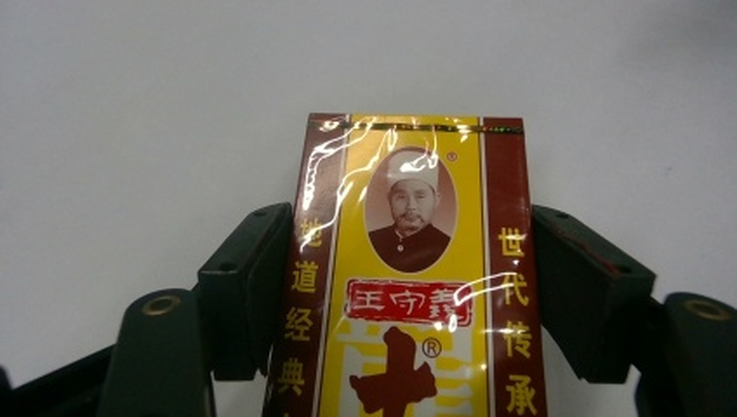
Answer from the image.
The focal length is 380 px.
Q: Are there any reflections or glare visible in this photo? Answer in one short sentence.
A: Yes, bright glare shows on the shiny wrapping of the package.
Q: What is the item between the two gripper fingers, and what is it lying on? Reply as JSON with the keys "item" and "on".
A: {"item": "yellow and dark red box", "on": "plain pale surface"}
Q: I'd like the distance from the camera to point x=143, y=70. Say it as you would aloud.
A: Six inches.
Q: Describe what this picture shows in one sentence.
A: A dark two-fingered gripper is positioned around a yellow and dark red box with Chinese writing and an oval portrait of a man in a white cap, against a plain pale surface.
